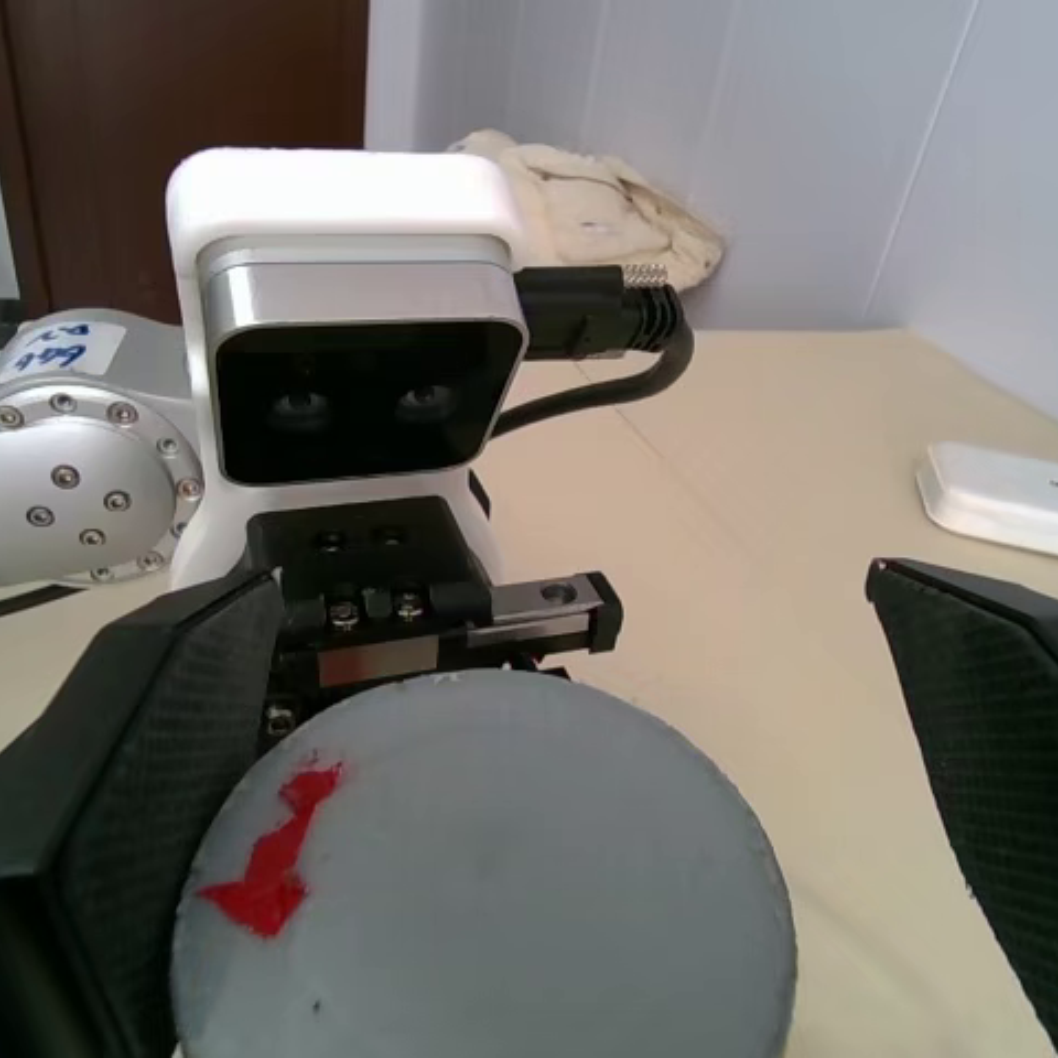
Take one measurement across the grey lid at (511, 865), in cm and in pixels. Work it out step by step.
True span ~ 4.8 cm
Opposite edges: (195, 865), (776, 865)
Span in the image = 776 - 195 = 581 px
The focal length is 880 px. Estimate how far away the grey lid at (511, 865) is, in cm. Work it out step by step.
Depth = focal length * true span / span in the image = 880 * 4.8 / 581 = 7.3 cm
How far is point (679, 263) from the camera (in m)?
1.12
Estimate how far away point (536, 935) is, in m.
0.07
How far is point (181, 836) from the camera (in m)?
0.07
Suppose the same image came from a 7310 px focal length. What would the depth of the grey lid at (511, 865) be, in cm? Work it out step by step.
Depth = focal length * true span / span in the image = 7310 * 4.8 / 581 = 60.4 cm
